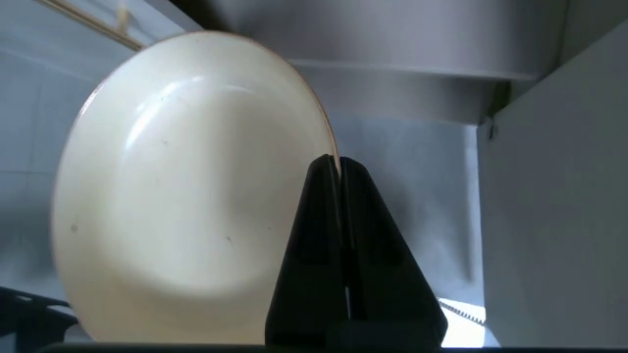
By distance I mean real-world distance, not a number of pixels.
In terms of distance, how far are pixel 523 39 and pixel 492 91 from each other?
29.5cm

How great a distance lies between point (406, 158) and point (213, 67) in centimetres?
71.5

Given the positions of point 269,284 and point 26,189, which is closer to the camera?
point 269,284

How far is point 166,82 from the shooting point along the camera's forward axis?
0.176m

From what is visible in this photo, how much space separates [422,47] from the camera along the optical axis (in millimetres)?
414

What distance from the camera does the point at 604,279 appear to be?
24.2 cm

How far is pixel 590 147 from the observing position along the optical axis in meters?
0.257

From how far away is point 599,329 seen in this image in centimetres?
25.2

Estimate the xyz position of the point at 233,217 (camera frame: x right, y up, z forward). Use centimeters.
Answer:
(-4.4, -2.3, 17.9)

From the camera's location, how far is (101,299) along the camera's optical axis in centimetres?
16.1

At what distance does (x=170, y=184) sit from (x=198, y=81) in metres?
0.061

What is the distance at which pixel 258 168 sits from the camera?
6.89 inches

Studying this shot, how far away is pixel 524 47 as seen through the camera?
14.93 inches

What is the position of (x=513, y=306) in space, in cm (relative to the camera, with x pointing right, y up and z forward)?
(29.1, -19.1, 46.3)

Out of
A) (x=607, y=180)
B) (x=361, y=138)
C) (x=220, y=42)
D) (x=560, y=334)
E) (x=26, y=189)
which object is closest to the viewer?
(x=220, y=42)

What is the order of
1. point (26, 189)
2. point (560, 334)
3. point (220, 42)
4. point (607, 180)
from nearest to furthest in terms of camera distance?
point (220, 42)
point (607, 180)
point (560, 334)
point (26, 189)

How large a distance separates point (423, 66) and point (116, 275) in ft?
1.299

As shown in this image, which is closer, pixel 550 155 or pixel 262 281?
pixel 262 281

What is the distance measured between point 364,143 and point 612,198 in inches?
24.97

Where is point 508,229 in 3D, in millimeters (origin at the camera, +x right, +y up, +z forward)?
(291, -82, 475)

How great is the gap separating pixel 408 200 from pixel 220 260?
2.319 ft

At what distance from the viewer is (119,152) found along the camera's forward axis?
18.3 centimetres
